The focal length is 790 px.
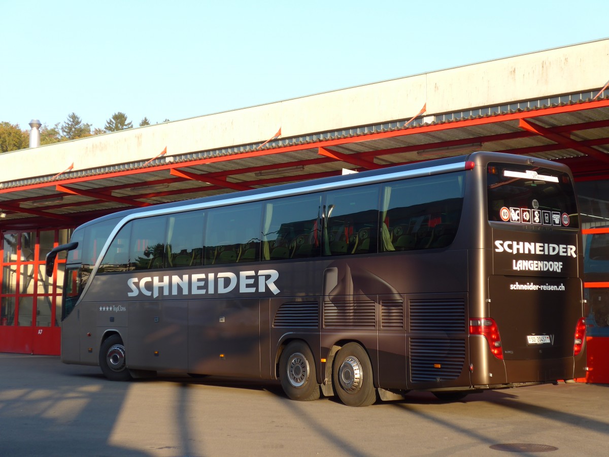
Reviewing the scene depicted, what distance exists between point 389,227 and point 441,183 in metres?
1.07

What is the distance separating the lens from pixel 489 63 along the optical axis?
13.9 metres

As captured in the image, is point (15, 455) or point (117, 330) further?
point (117, 330)

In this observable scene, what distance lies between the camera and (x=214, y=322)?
14.5 metres

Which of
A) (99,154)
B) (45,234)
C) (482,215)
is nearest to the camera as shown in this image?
(482,215)

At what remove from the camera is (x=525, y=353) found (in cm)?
1063

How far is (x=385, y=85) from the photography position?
15.3 m

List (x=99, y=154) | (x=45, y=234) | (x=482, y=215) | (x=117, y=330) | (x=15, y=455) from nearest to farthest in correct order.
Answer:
(x=15, y=455)
(x=482, y=215)
(x=117, y=330)
(x=99, y=154)
(x=45, y=234)

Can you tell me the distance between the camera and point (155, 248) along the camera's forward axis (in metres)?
15.7

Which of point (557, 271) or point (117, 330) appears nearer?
point (557, 271)

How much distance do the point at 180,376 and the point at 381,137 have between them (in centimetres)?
840

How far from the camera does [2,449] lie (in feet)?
26.8

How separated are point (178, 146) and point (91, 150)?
311 cm

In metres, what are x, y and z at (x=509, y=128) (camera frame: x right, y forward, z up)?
(3.57, 13.79, 1.73)

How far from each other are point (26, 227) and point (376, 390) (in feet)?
69.2

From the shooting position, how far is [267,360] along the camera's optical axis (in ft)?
44.0

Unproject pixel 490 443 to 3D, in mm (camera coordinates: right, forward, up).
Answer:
(1985, 8469, -2294)

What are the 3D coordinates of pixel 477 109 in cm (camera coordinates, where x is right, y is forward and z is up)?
(292, 1338, 201)

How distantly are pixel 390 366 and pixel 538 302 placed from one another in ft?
7.38

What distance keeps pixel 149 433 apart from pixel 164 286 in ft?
21.2

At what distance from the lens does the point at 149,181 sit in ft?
66.4

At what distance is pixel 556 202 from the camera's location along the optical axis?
37.3 feet

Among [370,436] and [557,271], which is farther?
[557,271]
